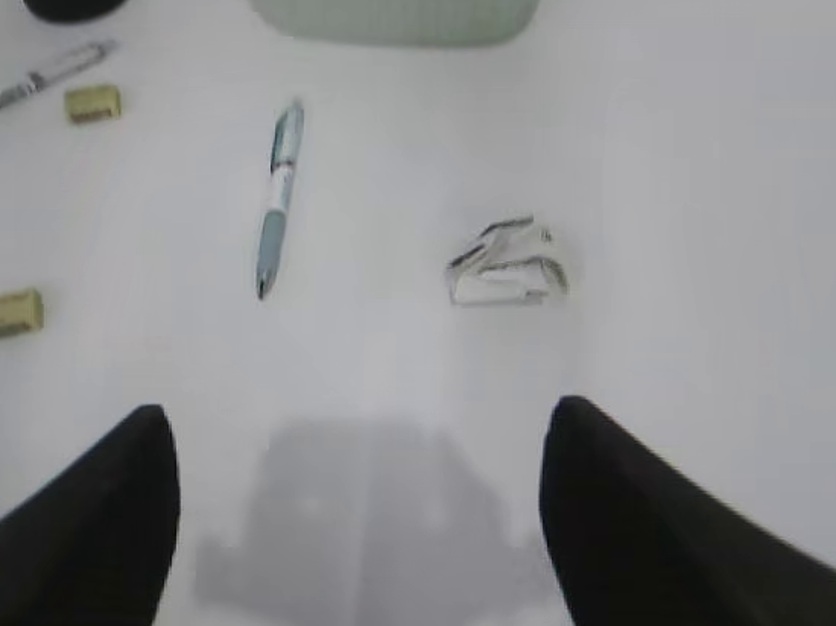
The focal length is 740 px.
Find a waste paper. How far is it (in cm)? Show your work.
Pixel: (508, 263)
Endpoints: (447, 276), (557, 254)
Size in pixels = sqrt((557 - 447)^2 + (276 - 254)^2) = 112 px
Real size: about 5.7 cm
Depth = focal length * real size / size in pixels = 740 * 5.7 / 112 = 37.7 cm
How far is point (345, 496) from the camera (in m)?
0.332
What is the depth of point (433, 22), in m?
0.468
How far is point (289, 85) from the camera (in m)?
0.470
